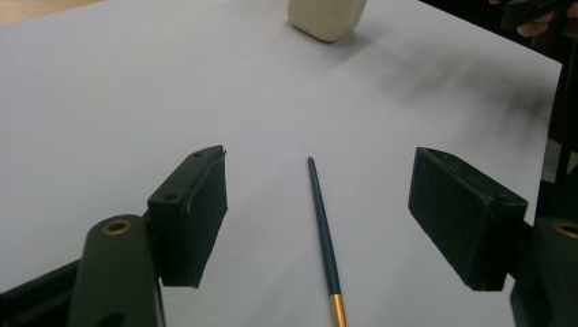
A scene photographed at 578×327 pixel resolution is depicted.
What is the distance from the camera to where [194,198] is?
7.6 cm

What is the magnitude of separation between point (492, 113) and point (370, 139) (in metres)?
0.176

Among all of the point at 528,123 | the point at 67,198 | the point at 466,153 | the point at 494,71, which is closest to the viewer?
the point at 67,198

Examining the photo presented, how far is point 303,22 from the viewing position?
36.1 cm

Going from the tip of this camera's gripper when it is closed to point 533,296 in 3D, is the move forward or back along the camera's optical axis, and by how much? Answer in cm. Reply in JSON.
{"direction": "back", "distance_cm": 4.8}

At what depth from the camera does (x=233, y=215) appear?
0.668ft

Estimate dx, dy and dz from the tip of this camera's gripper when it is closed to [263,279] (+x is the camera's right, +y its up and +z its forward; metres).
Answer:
(-0.025, -0.065, 0.068)

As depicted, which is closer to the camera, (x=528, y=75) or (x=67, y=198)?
(x=67, y=198)

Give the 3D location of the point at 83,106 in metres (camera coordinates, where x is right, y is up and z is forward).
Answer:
(-0.168, 0.046, 0.241)

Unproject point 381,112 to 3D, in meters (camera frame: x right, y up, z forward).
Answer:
(0.097, 0.052, 0.306)

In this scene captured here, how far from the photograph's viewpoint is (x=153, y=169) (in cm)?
21.5

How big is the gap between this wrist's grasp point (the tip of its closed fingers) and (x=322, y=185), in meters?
0.122

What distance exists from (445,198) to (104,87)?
28.1 cm

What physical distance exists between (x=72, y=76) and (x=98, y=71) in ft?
0.069

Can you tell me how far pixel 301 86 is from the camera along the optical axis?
311mm

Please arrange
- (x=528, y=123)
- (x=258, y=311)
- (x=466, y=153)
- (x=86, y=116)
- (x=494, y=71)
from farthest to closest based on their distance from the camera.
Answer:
(x=494, y=71)
(x=528, y=123)
(x=466, y=153)
(x=86, y=116)
(x=258, y=311)

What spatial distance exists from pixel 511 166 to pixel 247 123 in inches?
10.26

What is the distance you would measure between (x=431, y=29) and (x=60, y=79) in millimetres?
482

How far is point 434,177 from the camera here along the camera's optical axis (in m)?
0.092

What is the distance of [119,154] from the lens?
21.8 cm

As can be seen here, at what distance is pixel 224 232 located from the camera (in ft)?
0.640

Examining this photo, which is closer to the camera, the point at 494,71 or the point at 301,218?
the point at 301,218

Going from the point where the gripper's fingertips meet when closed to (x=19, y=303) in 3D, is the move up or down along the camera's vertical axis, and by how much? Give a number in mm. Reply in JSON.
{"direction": "down", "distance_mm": 21}

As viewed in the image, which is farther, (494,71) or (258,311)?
(494,71)

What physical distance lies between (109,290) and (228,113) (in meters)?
0.225

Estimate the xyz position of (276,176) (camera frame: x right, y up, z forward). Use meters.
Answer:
(-0.009, -0.011, 0.231)

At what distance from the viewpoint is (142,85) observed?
27.0cm
